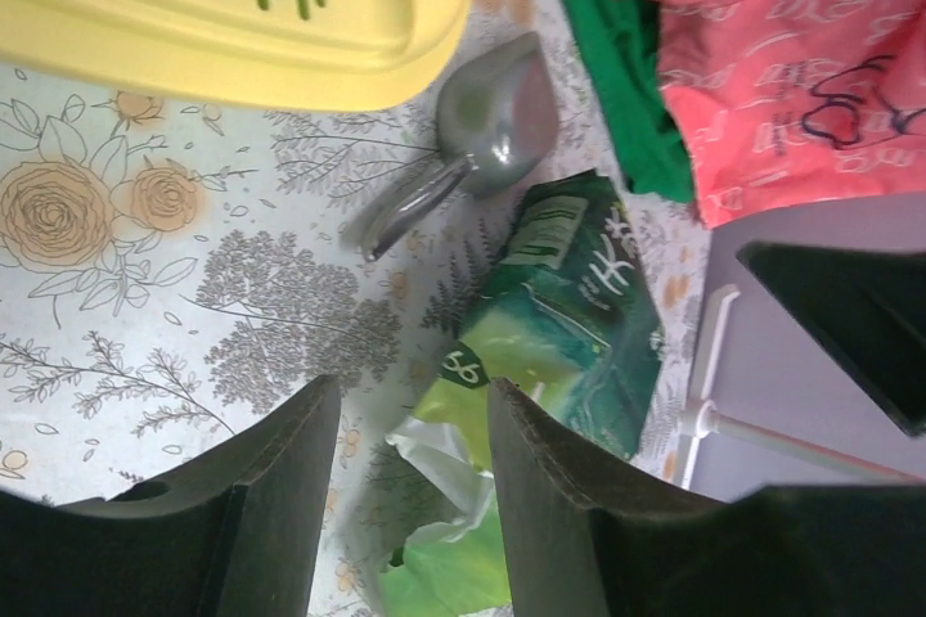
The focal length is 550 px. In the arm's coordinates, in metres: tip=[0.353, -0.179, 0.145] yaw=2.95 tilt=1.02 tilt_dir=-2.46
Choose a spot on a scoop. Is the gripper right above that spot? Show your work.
Scoop: at (497, 116)
Where the gripper would land: (191, 322)
Offset right in the image ≈ 0.169 m
Offset up in the image ≈ 0.106 m
Image right, in the arm's axes = (cos(yaw), sin(yaw)) = (cos(2.95), sin(2.95)) = (-0.982, 0.190)
Image up, in the arm's axes = (-sin(yaw), cos(yaw)) = (-0.190, -0.982)
Move = offset right · image right + offset up · image up = 0.169 · (-0.982, 0.190) + 0.106 · (-0.190, -0.982) = (-0.186, -0.072) m
Goal = tip + move = (0.353, -0.179) + (-0.186, -0.072) = (0.167, -0.251) m
Length of the move = √((-0.186)² + (-0.072)²) = 0.199 m
Lined up (within 0.02 m)? 0.199 ≥ 0.02, so no
